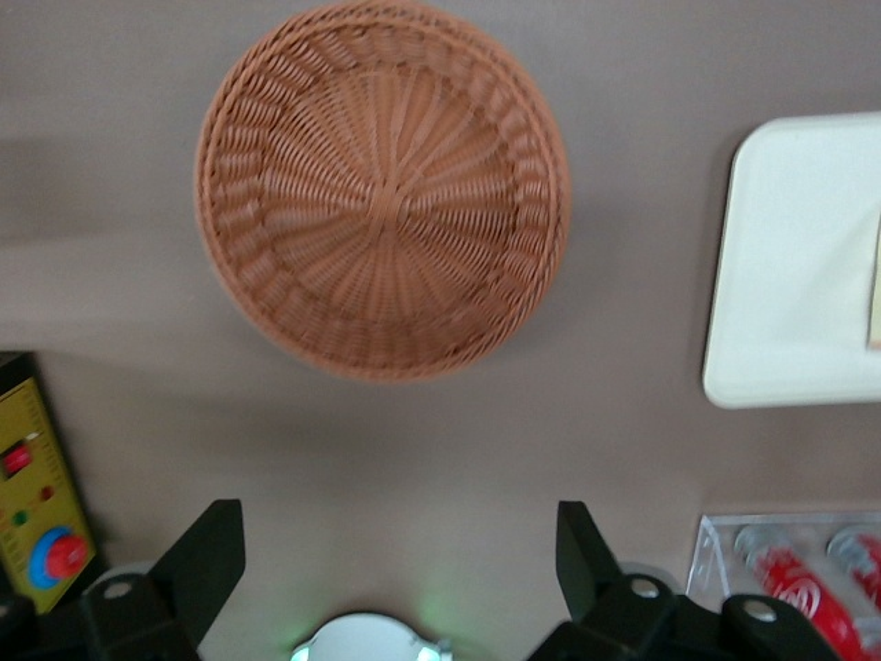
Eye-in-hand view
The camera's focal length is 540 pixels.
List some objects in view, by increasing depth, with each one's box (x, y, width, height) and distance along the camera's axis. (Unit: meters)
- brown wicker basket: [195, 0, 376, 381], 0.443 m
- white plastic tray: [703, 113, 178, 295], 0.505 m
- yellow control box: [0, 354, 99, 259], 0.529 m
- red soda can: [735, 525, 138, 136], 0.570 m
- clear plastic container: [686, 512, 195, 139], 0.620 m

